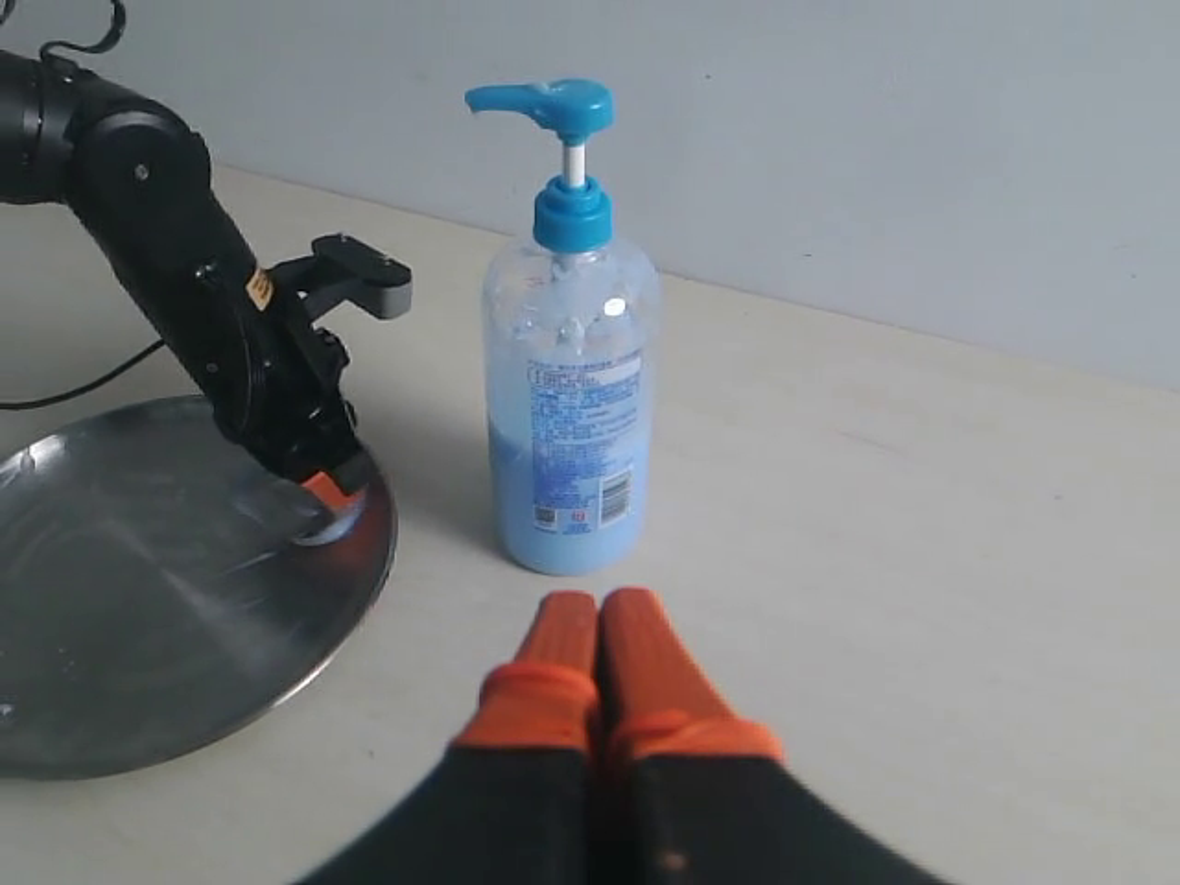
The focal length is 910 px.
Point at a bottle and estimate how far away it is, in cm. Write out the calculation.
Position in the image: (572, 294)
Edge pixels: (483, 332), (656, 321)
Apparent span = sqrt((656 - 483)^2 + (332 - 321)^2) = 173 px
True span: about 8.2 cm
Distance from the camera = focal length * true span / apparent span = 910 * 8.2 / 173 = 43.1 cm
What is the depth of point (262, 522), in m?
0.533
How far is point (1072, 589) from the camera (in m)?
0.510
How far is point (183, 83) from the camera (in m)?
0.830
